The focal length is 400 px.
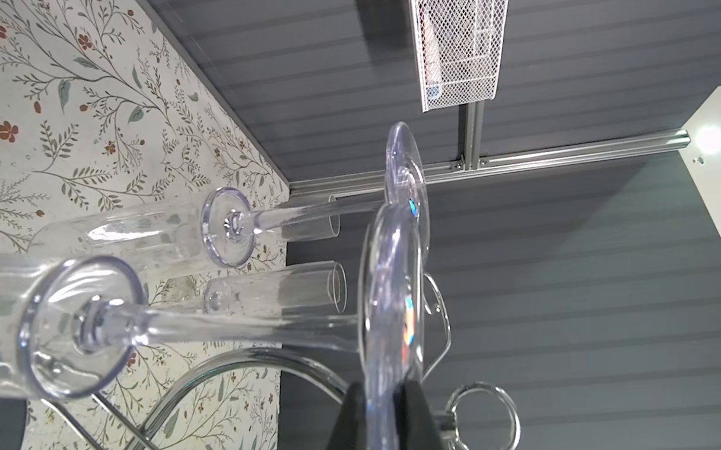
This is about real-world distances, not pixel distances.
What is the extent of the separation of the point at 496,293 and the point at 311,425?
1.500 ft

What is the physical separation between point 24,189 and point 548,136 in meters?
0.90

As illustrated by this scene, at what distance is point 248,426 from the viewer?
702 millimetres

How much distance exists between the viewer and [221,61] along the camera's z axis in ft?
2.15

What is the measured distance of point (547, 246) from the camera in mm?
874

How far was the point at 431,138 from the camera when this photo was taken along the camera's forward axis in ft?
2.87

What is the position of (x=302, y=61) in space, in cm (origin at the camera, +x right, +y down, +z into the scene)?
(-9.8, -26.2, 66.1)

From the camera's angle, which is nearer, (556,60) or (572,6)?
(572,6)

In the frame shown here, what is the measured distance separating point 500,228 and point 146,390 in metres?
0.72

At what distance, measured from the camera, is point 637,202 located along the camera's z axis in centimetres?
86.0

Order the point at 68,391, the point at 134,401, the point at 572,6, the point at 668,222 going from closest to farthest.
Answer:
the point at 68,391, the point at 134,401, the point at 572,6, the point at 668,222

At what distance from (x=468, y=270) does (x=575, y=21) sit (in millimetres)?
511

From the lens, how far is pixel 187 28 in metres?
0.59

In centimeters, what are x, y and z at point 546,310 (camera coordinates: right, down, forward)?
(38.8, 16.2, 83.3)

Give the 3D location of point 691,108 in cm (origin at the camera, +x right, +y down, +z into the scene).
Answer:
(71.2, -23.5, 79.5)

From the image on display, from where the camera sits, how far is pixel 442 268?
91.0 centimetres

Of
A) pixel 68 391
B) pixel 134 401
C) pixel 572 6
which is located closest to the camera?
pixel 68 391

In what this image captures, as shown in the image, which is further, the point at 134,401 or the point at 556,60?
the point at 556,60

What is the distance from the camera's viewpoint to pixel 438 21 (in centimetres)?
45.8

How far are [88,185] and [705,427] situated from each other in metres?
1.01

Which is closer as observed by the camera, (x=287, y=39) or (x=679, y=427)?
(x=287, y=39)

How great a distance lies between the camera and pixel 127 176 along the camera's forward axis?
47.2 centimetres

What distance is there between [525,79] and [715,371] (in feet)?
2.02
